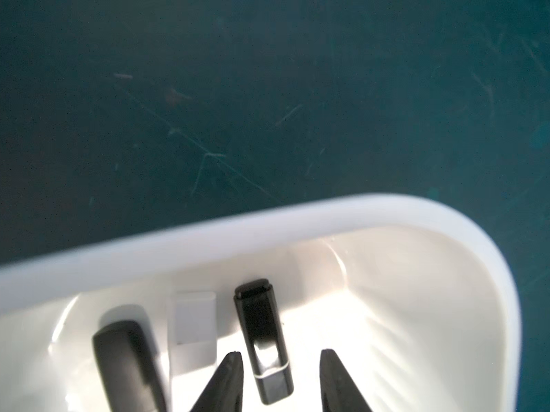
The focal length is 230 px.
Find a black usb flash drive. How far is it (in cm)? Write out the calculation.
Position in the image: (262, 332)
Edge pixels: (246, 346), (283, 337)
Apparent size = sqrt((283 - 246)**2 + (346 - 337)**2) = 38 px
Physical size ~ 1.7 cm
Depth = focal length * physical size / apparent size = 230 * 1.7 / 38 = 10.3 cm
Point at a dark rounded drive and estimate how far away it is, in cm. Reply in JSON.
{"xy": [120, 353], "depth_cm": 8.9}
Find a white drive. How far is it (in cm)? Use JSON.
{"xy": [194, 321], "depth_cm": 9.6}
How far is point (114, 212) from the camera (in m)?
0.086
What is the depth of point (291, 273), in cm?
10.6
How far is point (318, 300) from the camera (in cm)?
11.4
